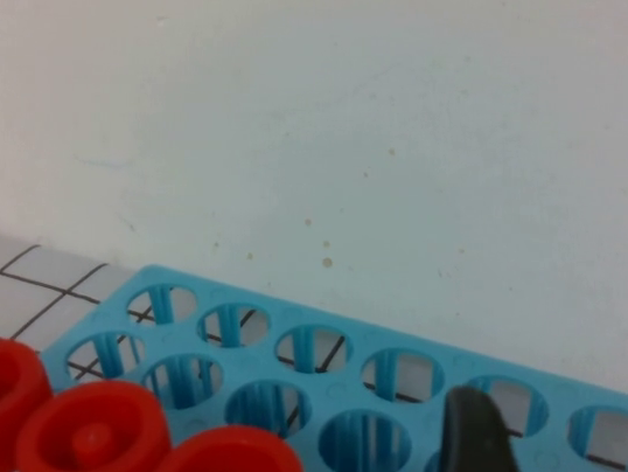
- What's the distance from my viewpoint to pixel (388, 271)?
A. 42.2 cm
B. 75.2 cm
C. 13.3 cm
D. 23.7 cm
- D
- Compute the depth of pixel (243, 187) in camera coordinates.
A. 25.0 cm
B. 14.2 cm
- A
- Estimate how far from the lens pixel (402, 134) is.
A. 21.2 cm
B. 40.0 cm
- A
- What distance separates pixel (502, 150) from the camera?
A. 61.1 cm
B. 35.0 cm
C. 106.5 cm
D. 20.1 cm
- D
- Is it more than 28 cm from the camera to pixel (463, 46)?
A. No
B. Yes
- A
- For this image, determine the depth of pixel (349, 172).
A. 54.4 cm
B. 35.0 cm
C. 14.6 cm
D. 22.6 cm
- D
